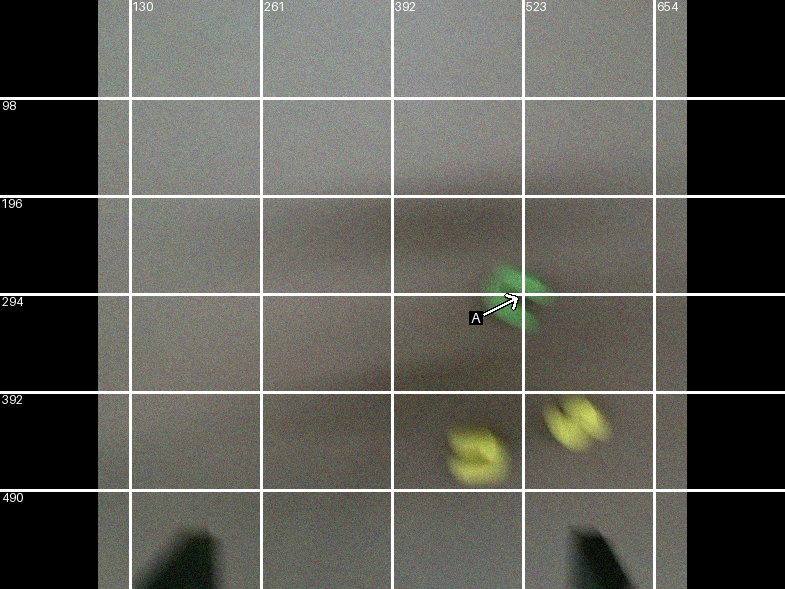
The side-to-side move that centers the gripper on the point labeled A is 0.048 m right.
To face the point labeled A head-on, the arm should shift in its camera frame up.
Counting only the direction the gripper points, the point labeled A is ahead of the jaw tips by 0.125 m.
